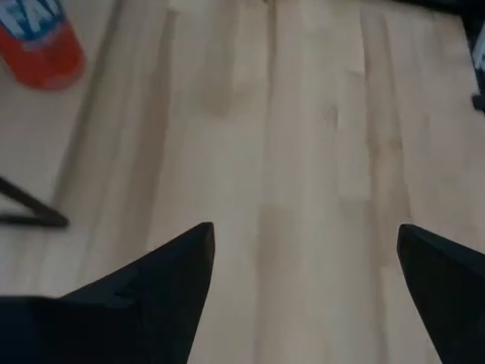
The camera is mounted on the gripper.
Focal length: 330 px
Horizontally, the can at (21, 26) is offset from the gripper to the left.
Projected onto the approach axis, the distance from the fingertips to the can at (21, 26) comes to 165 millimeters.
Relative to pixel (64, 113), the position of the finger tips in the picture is lower.
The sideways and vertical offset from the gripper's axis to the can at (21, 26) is 203 millimeters left and 83 millimeters up.
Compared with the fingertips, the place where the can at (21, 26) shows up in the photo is higher.
